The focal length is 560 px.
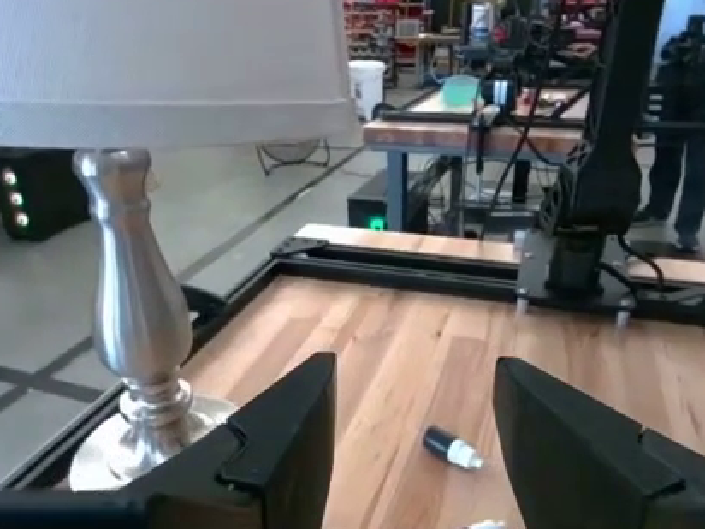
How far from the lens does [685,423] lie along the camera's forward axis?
0.450 m

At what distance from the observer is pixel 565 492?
0.248ft

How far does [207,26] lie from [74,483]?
1.035 ft

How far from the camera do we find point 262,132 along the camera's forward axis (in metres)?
0.225

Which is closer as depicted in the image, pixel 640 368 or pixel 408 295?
pixel 640 368

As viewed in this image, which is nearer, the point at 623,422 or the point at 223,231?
the point at 623,422

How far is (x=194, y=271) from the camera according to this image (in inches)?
123.64

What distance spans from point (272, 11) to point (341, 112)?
5.9cm

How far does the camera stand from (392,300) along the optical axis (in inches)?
26.74

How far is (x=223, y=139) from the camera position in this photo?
0.214 m

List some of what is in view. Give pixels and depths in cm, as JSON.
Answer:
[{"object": "lamp", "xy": [141, 317], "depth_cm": 33.4}]

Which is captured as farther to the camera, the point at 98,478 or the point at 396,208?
the point at 396,208

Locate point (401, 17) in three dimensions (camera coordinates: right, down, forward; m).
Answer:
(0.441, -2.204, 5.032)

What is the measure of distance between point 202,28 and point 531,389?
0.180 meters

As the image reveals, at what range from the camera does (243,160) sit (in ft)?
17.988

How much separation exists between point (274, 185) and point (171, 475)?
4.790m

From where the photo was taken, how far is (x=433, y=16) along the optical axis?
4.962m

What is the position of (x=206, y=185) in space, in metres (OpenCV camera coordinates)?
(-1.243, -0.667, 4.814)
